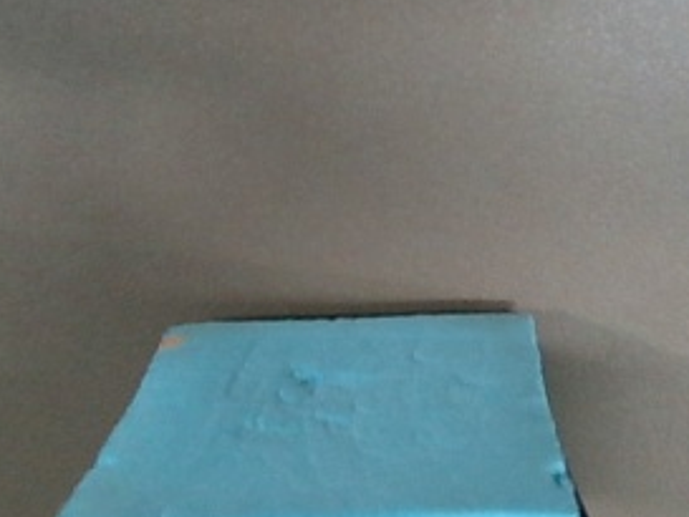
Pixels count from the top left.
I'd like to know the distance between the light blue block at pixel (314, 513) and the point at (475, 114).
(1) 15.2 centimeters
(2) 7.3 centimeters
2
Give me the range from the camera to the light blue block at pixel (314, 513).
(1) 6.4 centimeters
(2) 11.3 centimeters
2
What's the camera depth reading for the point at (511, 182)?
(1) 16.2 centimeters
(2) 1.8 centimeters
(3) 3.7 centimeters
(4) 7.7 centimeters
1
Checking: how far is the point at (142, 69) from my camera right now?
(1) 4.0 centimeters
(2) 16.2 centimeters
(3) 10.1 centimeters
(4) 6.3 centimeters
2
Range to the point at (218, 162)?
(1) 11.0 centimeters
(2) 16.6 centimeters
2
